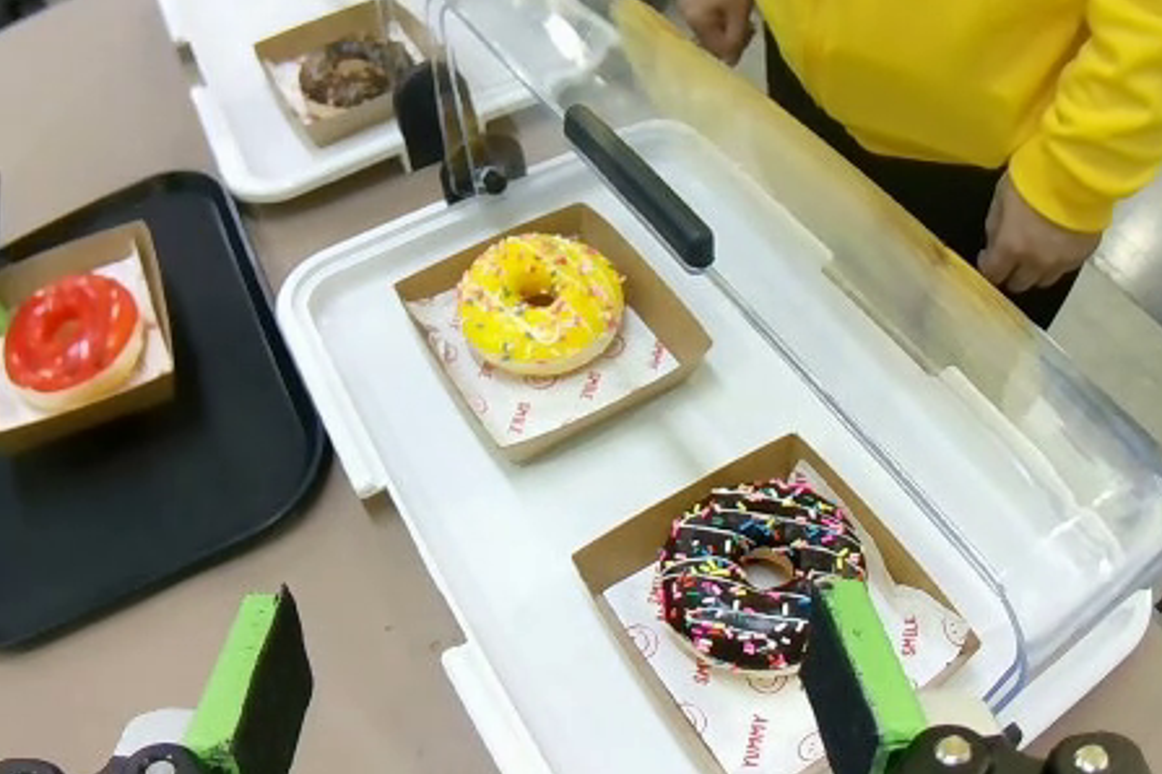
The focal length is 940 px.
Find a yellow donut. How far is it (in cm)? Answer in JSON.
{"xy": [542, 297], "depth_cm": 53.1}
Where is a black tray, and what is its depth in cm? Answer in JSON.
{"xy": [50, 536], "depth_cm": 46.5}
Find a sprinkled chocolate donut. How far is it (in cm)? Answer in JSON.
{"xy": [744, 627], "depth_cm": 38.2}
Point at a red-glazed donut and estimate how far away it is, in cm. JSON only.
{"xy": [74, 331], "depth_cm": 49.1}
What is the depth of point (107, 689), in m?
0.40
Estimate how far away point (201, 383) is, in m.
0.54
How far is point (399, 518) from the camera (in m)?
0.47
